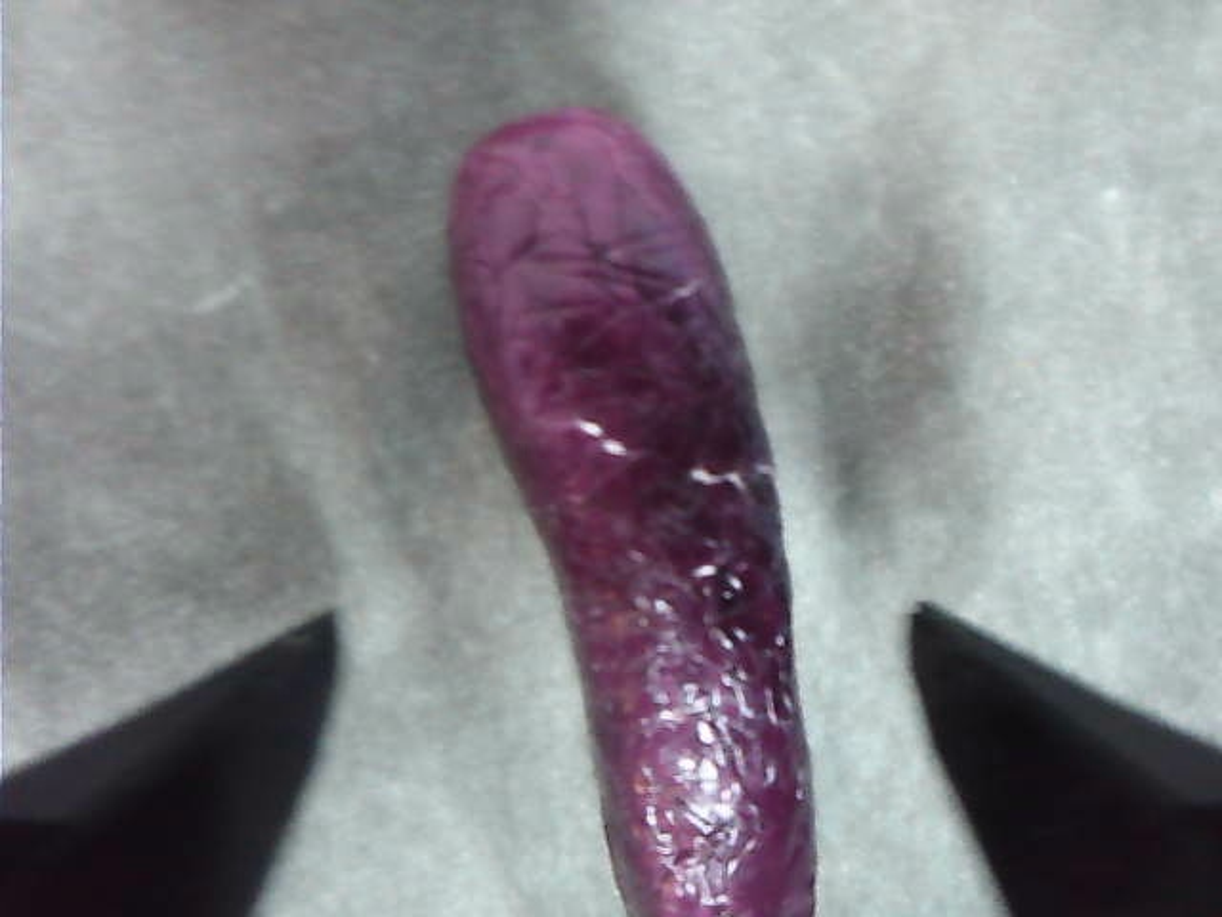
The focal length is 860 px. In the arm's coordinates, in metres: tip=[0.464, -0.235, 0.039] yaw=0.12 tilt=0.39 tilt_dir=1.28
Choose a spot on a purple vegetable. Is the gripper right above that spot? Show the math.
Purple vegetable: pixel (652, 516)
Where the gripper would land: (624, 634)
Gap right in the picture ≈ 0.001 m
Gap up in the picture ≈ 0.019 m
Picture right, in the arm's axes = (cos(yaw), sin(yaw)) = (cos(0.12), sin(0.12)) = (0.993, 0.120)
Picture up, in the arm's axes = (-sin(yaw), cos(yaw)) = (-0.120, 0.993)
Move = gap right · picture right + gap up · picture up = 0.001 · (0.993, 0.120) + 0.019 · (-0.120, 0.993) = (-0.001, 0.019) m
New position = tip + move = (0.464, -0.235) + (-0.001, 0.019) = (0.463, -0.216) m
Length of the move = √((-0.001)² + 0.019²) = 0.019 m
Lined up (within 0.02 m)? 0.019 < 0.02, so yes
